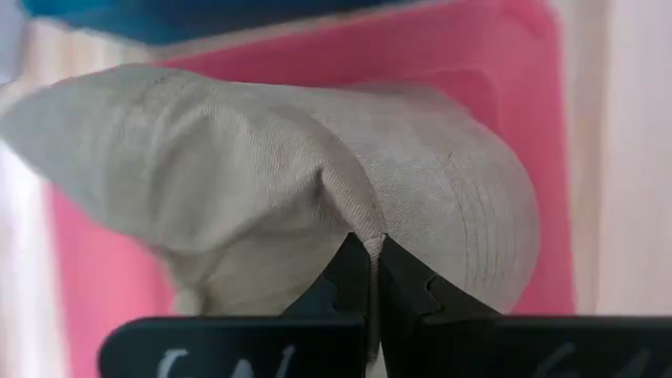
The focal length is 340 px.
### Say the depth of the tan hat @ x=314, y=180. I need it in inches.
4.0 inches.

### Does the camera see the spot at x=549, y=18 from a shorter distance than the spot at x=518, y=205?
No.

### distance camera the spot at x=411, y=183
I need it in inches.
4.4 inches.

